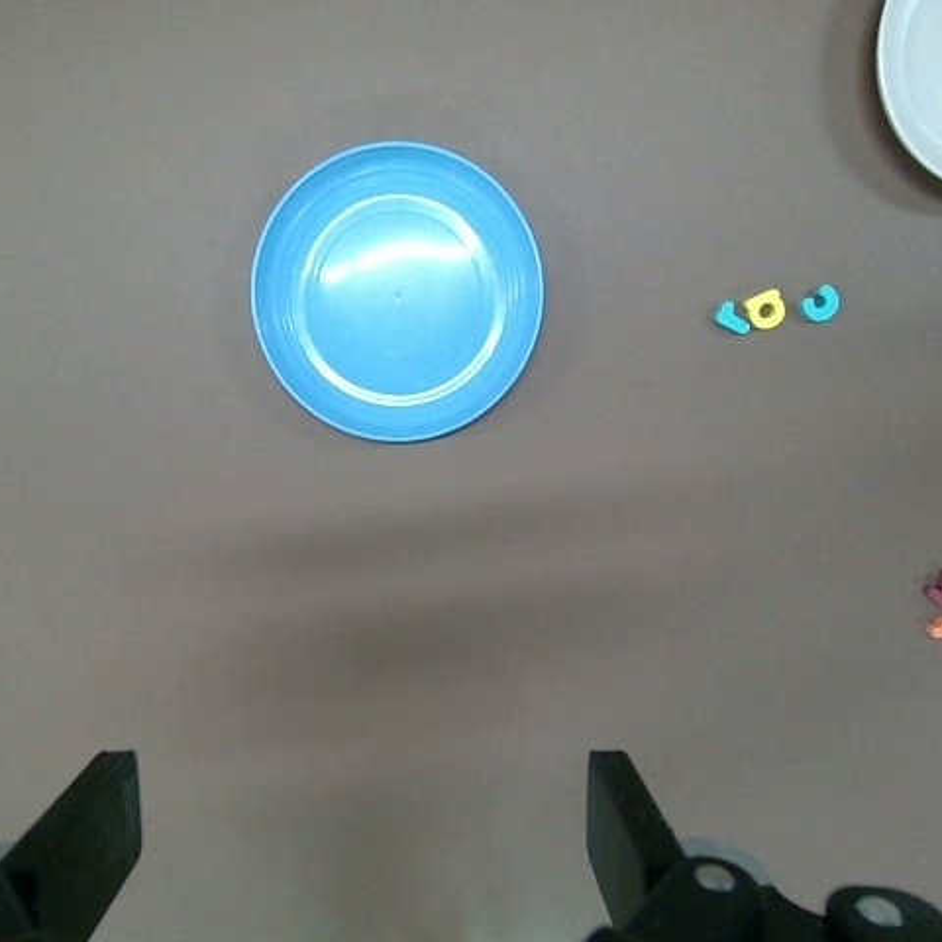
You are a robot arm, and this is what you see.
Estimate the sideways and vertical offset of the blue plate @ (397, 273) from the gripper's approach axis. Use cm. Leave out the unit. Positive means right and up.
-0.2, 17.3
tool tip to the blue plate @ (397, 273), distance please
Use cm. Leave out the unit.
41.9
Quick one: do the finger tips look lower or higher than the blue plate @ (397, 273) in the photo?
lower
